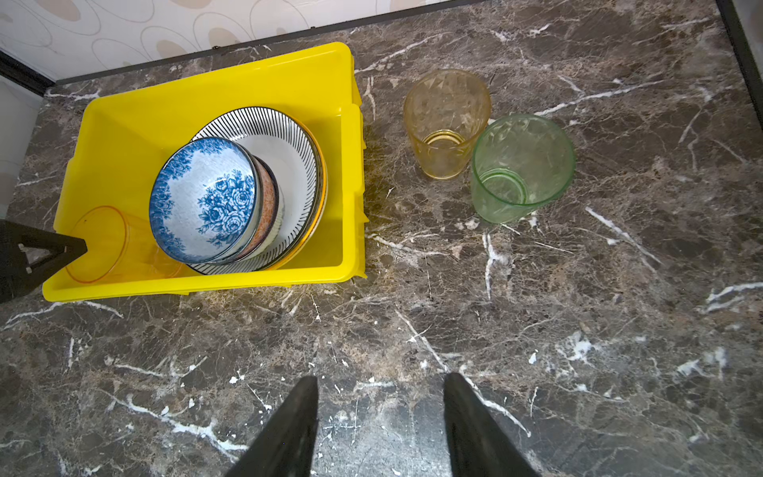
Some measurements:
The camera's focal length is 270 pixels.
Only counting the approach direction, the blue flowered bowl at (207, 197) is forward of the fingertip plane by 0.226 m.
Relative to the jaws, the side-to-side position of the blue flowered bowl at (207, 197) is 0.191 m left.
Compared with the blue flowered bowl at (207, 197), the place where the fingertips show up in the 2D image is lower.
